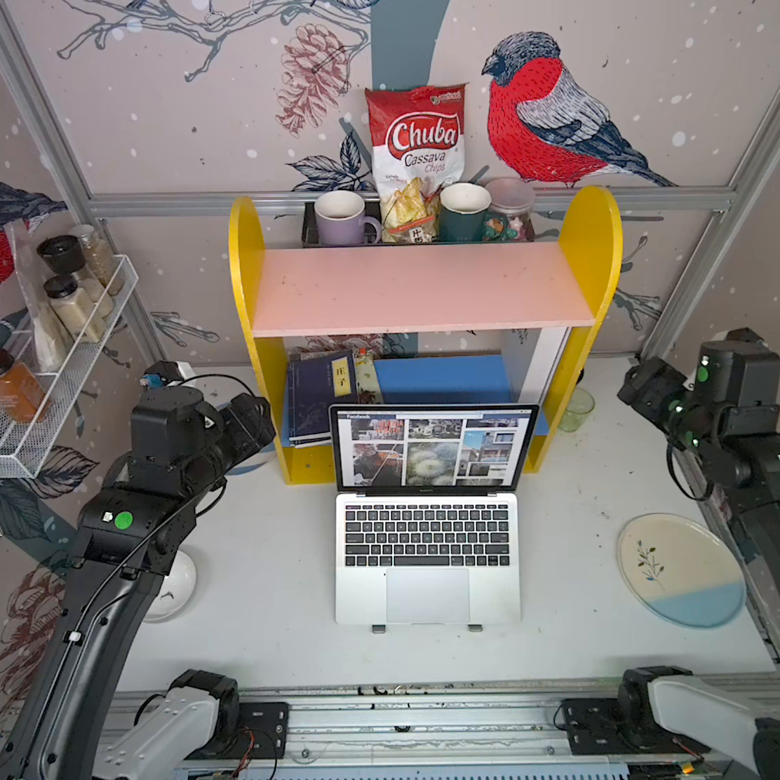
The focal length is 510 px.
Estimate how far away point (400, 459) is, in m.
0.798
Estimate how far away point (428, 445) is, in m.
0.779
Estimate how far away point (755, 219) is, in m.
0.937
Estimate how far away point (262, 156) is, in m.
0.915
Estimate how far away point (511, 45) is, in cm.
79.4
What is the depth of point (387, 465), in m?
0.809
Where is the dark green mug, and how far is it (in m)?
(465, 204), 0.859 m
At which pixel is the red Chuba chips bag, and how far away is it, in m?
(416, 132), 0.793 m
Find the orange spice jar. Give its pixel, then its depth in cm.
(8, 381), 66.4 cm
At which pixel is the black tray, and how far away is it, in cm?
(384, 243), 88.6 cm
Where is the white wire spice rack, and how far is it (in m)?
(5, 433), 0.711 m
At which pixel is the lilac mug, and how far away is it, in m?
(341, 219), 0.824 m
